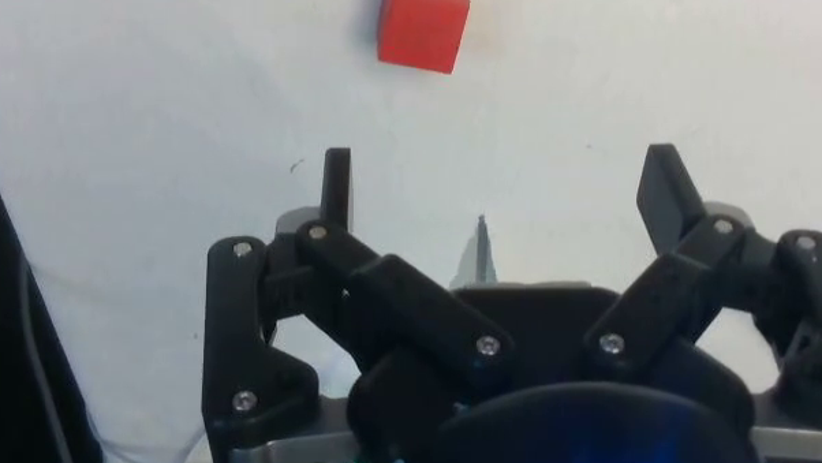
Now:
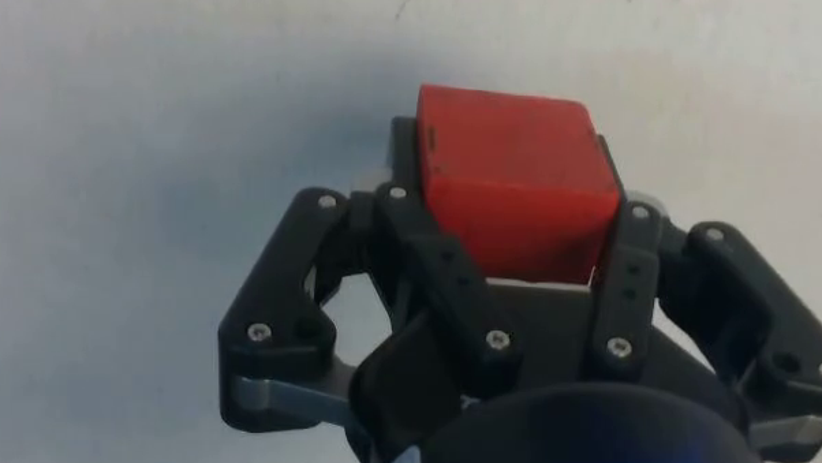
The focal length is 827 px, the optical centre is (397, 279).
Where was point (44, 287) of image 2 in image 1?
[173, 144]
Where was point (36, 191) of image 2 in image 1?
[173, 79]
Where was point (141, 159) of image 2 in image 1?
[234, 57]
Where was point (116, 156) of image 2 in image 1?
[220, 55]
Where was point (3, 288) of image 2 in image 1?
[149, 145]
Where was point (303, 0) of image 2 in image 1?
out of view
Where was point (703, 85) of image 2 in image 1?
[563, 3]
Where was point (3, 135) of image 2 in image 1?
[156, 43]
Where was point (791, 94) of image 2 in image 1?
[617, 7]
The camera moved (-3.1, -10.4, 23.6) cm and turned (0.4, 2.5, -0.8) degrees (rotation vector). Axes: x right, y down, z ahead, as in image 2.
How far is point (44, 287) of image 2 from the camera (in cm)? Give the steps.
Match in image 1: (173, 144)
Lens distortion: small
Corrected for the turn = (173, 144) rotated by (-0.4, -2.5, 0.8) degrees = (136, 145)
Disparity in y = 145 - 287 = -142 px
Pixels from centre = 145 - 279 = -134 px
Depth = (focal length · move down - pixels from centre · move ahead) / disparity = (827 · (-10.4) - (-134) · 23.6) / (-142) = (-8600.8 - (-3162.4)) / (-142) = -5438.4 / (-142) = 38.3 cm
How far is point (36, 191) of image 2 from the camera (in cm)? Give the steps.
Match in image 1: (173, 79)
Lens distortion: small
Corrected for the turn = (173, 79) rotated by (-0.4, -2.5, 0.8) degrees = (137, 79)
Disparity in y = 79 - 191 = -112 px
Pixels from centre = 79 - 279 = -200 px
Depth = (focal length · move down - pixels from centre · move ahead) / disparity = (827 · (-10.4) - (-200) · 23.6) / (-112) = (-8600.8 - (-4720)) / (-112) = -3880.8 / (-112) = 34.6 cm
